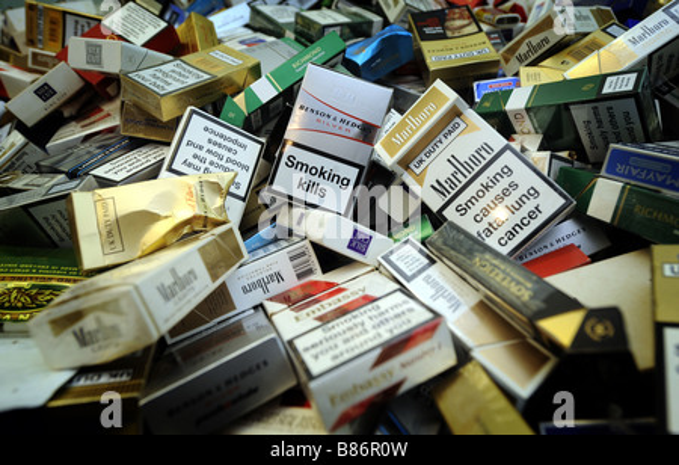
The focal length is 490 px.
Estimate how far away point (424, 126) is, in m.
0.262
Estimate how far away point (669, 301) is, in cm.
18.7
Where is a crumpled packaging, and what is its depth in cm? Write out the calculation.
Position in the image: (144, 216)
Edges: (73, 237), (228, 190)
Span in pixels = √((228 − 73)² + (237 − 190)²) = 162 px
Actual span ≈ 7.8 cm
Distance = focal length × actual span / span in pixels = 490 × 7.8 / 162 = 23.6 cm
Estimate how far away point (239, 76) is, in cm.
32.9
